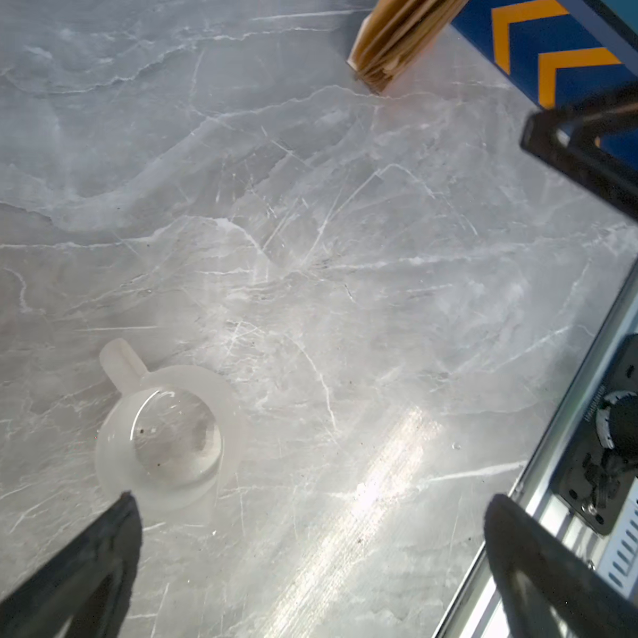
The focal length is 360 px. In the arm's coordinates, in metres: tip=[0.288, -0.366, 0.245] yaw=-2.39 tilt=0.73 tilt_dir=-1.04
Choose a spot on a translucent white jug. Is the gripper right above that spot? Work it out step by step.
Translucent white jug: pixel (171, 436)
Spot straight below the gripper: (259, 443)
Offset right in the picture ≈ -0.073 m
Offset up in the picture ≈ 0.007 m
Picture right, in the arm's axes = (cos(yaw), sin(yaw)) = (cos(-2.39), sin(-2.39)) = (-0.731, -0.683)
Picture up, in the arm's axes = (-sin(yaw), cos(yaw)) = (0.683, -0.731)
Move = offset right × picture right + offset up × picture up = -0.073 × (-0.731, -0.683) + 0.007 × (0.683, -0.731) = (0.058, 0.045) m
New position = tip + move = (0.288, -0.366) + (0.058, 0.045) = (0.346, -0.321) m
Length of the move = √(0.058² + 0.045²) = 0.073 m
Lined up (within 0.02 m)? 0.073 ≥ 0.02, so no
